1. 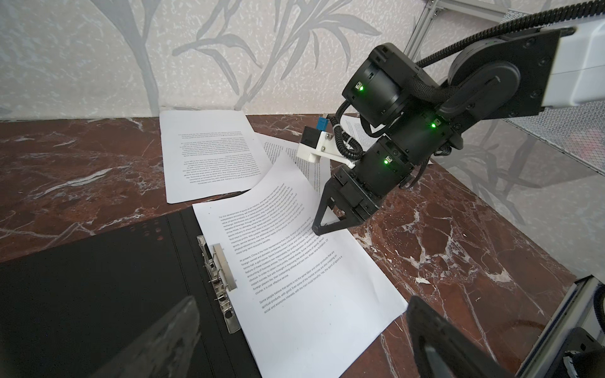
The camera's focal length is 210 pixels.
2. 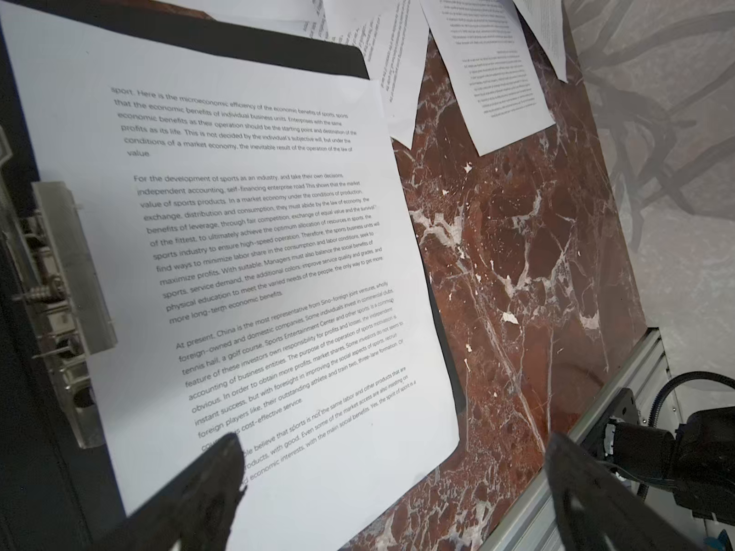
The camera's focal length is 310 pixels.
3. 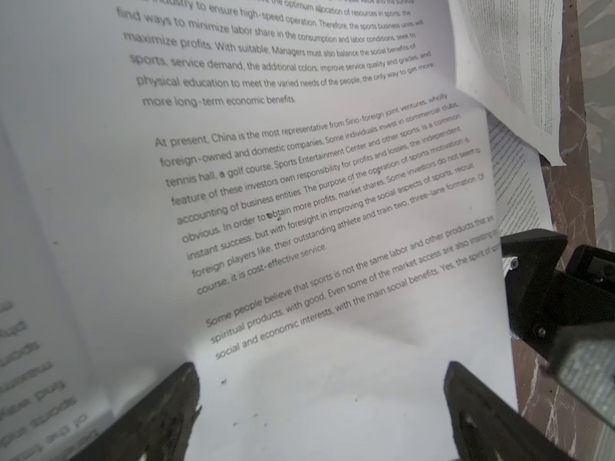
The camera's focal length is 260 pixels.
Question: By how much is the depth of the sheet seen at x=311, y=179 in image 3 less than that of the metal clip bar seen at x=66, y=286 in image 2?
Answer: 2.1 cm

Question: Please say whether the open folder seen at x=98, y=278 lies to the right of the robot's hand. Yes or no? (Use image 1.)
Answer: No

